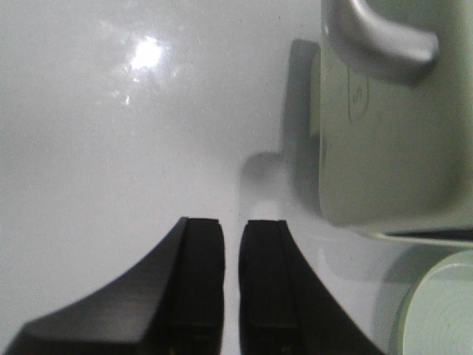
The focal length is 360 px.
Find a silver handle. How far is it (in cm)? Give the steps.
Location: (381, 48)
Edges: (323, 18), (430, 68)
Span in the image = √((430 − 323)² + (68 − 18)²) = 118 px
Real span ≈ 4.6 cm
Depth = focal length × real span / span in the image = 360 × 4.6 / 118 = 14.0 cm
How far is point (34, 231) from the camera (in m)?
0.298
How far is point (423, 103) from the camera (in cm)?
14.7
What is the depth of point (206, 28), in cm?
37.9
